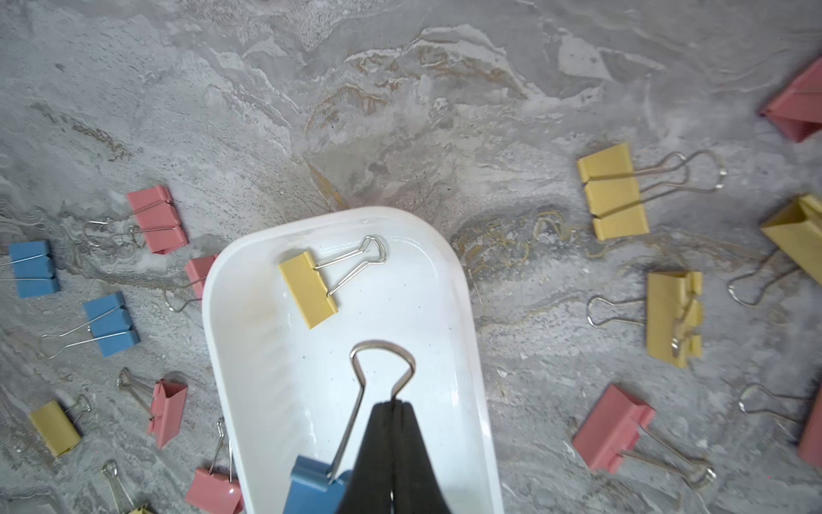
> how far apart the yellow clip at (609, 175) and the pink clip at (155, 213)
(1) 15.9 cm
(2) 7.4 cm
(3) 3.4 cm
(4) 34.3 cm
4
